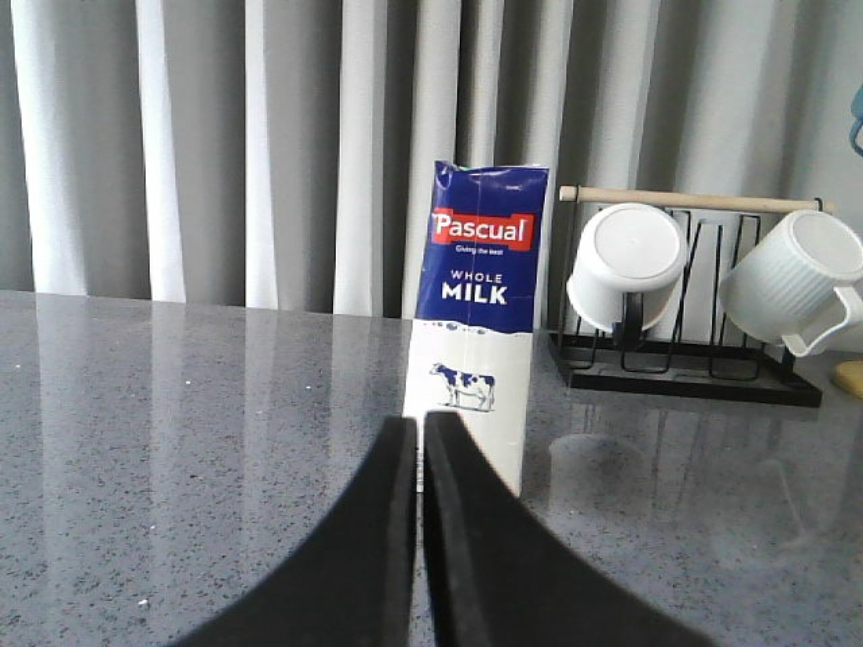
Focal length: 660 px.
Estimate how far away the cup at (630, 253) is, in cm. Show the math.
Real size ≈ 11.6 cm
Edges: (601, 329), (650, 206)
Apparent size = √((650 - 601)² + (329 - 206)²) = 132 px
Depth = focal length × real size / apparent size = 660 × 11.6 / 132 = 58.0 cm
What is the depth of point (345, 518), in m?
0.079
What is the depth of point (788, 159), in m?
0.746
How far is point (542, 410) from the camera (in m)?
0.552
